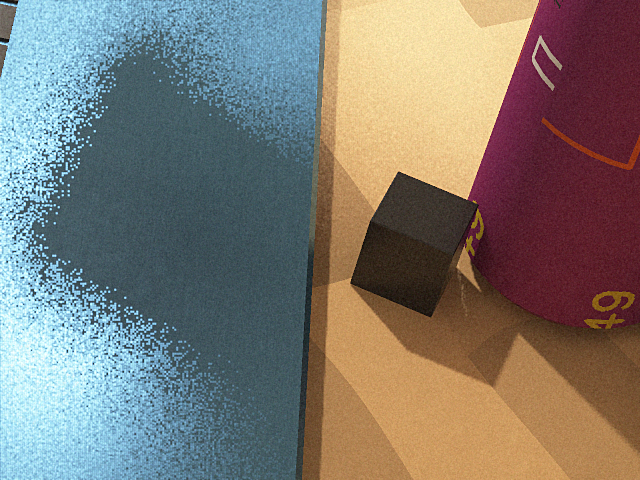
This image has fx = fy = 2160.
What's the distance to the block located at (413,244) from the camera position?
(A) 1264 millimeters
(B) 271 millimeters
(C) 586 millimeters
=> C
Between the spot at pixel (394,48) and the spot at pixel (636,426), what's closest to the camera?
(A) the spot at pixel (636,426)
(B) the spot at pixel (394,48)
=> A
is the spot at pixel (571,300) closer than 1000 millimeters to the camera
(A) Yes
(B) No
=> A
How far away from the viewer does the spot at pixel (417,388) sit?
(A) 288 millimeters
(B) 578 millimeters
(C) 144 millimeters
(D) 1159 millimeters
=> B
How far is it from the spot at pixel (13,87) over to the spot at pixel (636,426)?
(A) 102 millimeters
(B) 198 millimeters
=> B
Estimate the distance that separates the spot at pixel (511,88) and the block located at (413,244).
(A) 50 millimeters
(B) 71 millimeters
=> A
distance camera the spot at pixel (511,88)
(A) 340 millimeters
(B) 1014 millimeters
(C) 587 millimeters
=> C
